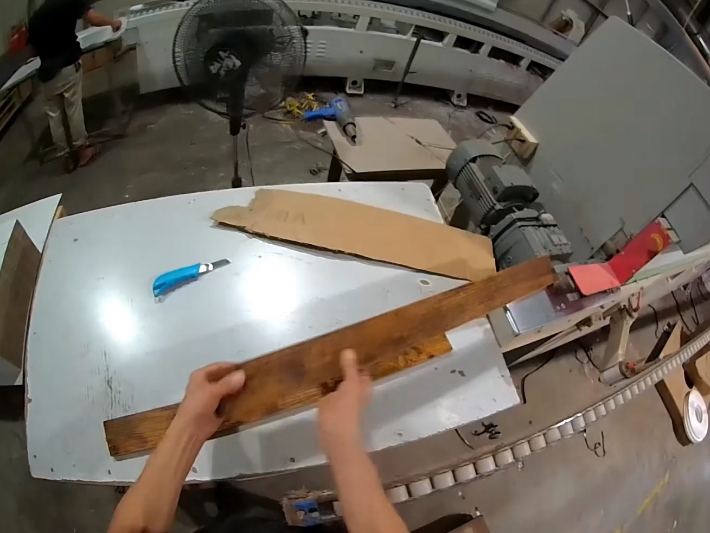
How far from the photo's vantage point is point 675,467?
135.9 cm

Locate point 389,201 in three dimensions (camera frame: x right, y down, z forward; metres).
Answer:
(0.093, -0.183, 0.929)

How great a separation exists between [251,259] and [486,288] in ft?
1.702

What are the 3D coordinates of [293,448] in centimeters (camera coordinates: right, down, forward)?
(-12.3, 32.4, 54.0)

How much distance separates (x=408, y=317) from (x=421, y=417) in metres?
0.224

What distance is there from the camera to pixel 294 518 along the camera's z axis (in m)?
0.394

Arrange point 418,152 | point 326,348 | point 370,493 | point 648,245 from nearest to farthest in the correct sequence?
point 370,493 → point 326,348 → point 648,245 → point 418,152

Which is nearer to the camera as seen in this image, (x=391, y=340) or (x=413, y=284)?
(x=391, y=340)

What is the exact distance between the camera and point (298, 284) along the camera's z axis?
29.14 inches

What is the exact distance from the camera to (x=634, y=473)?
1.301 m

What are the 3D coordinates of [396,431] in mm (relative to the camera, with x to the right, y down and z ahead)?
(71, 317, 590)

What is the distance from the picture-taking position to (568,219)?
40.00 inches

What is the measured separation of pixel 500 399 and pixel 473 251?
1.331 feet

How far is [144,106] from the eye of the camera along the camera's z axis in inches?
92.94

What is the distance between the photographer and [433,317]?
582 millimetres

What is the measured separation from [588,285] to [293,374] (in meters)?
0.740

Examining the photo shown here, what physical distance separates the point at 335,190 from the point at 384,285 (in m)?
0.320

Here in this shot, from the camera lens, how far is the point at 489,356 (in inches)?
28.39

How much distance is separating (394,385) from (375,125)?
115.6 centimetres

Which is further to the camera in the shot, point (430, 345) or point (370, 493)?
point (430, 345)

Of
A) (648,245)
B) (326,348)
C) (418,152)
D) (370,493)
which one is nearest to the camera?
(370,493)

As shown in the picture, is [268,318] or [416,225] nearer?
[268,318]

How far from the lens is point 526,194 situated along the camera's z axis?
98.1 centimetres
